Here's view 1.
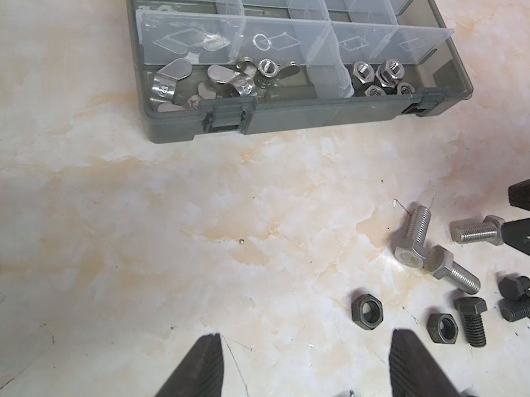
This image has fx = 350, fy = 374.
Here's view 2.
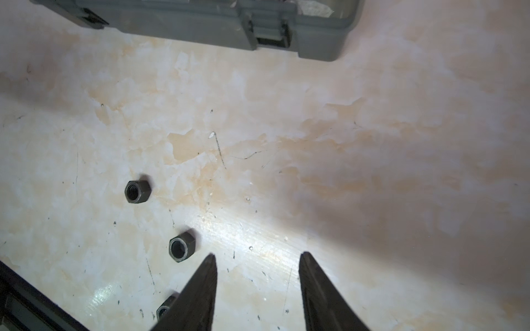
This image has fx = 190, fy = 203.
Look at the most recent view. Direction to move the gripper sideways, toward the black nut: left.
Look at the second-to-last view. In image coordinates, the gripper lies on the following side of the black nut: left.
